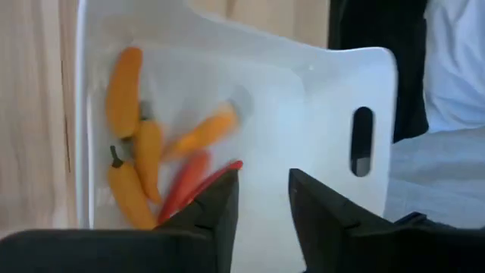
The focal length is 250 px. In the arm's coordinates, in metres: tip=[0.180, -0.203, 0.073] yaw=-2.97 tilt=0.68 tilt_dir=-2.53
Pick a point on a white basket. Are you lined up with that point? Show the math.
White basket: at (311, 83)
Where the gripper would land if lowered vertically: (192, 158)
Gap right in the picture: about 0.114 m
Gap up in the picture: about 0.060 m
Picture right, in the arm's axes = (cos(yaw), sin(yaw)) = (cos(-2.97), sin(-2.97)) = (-0.985, -0.171)
Picture up, in the arm's axes = (-sin(yaw), cos(yaw)) = (0.171, -0.985)
Move = gap right * picture right + gap up * picture up = 0.114 * (-0.985, -0.171) + 0.060 * (0.171, -0.985) = (-0.102, -0.079) m
Goal = tip + move = (0.180, -0.203) + (-0.102, -0.079) = (0.078, -0.282) m
Length of the move = sqrt((-0.102)^2 + (-0.079)^2) = 0.129 m
Lined up (within 0.02 m)? 0.129 >= 0.02, so no
